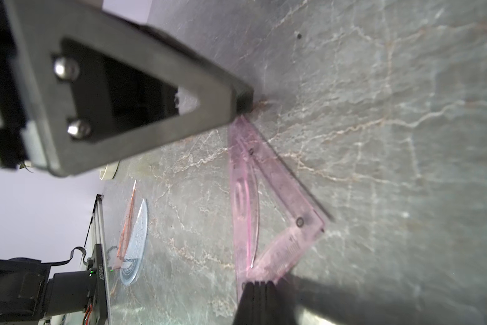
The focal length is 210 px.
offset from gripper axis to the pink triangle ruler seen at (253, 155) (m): left by 0.00, up by 0.04
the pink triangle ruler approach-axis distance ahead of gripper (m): 0.06
